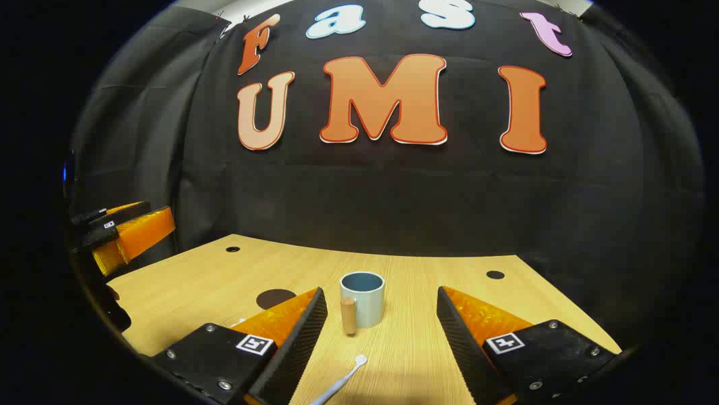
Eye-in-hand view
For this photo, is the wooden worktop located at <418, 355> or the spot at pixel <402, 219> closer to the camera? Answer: wooden worktop located at <418, 355>
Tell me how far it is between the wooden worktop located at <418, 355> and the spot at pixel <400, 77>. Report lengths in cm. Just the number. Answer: 72.0
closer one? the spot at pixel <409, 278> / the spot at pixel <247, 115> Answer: spot at pixel <409, 278>
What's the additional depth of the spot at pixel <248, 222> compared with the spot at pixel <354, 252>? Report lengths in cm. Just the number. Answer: 12.0
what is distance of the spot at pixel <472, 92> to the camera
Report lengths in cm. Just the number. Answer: 45.7
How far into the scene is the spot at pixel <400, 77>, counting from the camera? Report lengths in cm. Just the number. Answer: 50.4
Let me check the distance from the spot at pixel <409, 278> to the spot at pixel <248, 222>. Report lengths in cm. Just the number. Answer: 69.5
